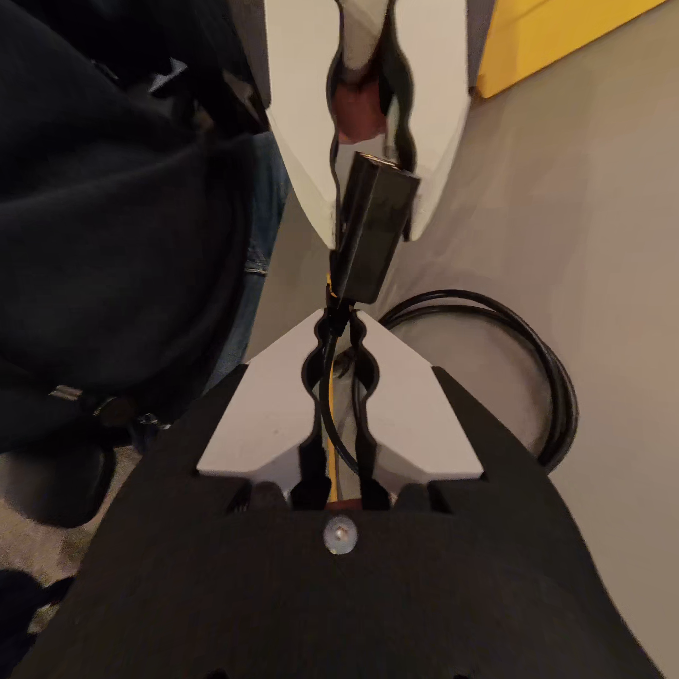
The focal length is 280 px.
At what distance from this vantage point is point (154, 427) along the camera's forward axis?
0.329 m

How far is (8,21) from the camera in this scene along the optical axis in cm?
17.5

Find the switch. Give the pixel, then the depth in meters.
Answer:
[375, 227], 0.109 meters

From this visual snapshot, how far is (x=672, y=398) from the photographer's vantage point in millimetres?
152

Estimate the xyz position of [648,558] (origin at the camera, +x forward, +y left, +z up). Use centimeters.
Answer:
(14.0, -15.2, -10.8)

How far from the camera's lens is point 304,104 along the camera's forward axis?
10.7cm

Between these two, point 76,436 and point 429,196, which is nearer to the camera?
point 429,196

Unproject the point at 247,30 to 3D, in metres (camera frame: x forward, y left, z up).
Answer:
(0.101, 0.033, 0.110)

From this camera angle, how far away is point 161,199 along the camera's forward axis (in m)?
0.264

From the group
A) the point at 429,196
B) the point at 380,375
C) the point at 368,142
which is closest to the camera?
the point at 380,375

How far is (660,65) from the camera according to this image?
20.1 centimetres

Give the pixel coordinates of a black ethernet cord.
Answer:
(327,367)

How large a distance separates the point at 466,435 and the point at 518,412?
0.136m

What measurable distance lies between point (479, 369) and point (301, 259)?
0.199 metres

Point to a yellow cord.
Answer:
(332,468)

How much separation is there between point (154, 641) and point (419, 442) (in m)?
0.057

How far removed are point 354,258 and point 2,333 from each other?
0.243 metres

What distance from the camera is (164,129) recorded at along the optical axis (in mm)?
263

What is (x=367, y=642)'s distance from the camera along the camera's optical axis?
3.9 cm

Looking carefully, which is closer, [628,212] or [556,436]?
[556,436]
